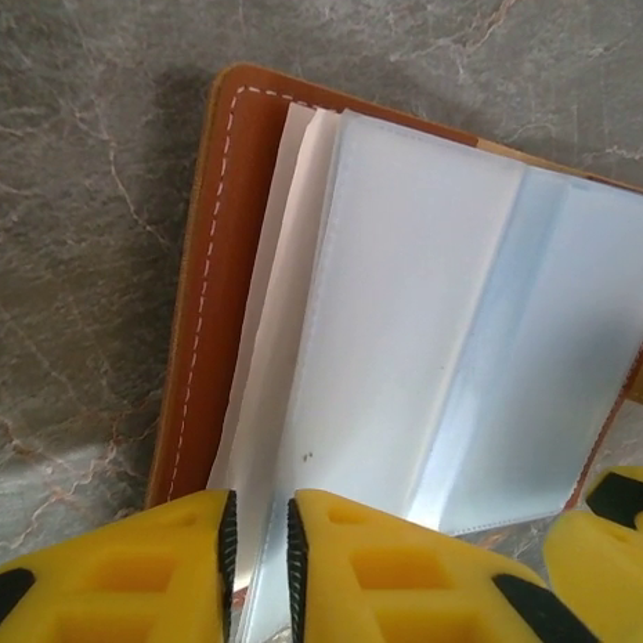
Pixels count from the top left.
[request] Work out how far the brown cover at x=228, y=256 is from the camera's viewpoint. Roughly is fine. Tell me briefly.
[reply] Roughly 0.09 m from the viewpoint.
[request] Do the fingers need to come up or go down in the wrist cam's view to aim at the brown cover at x=228, y=256? Tell me briefly.
[reply] The answer is up.
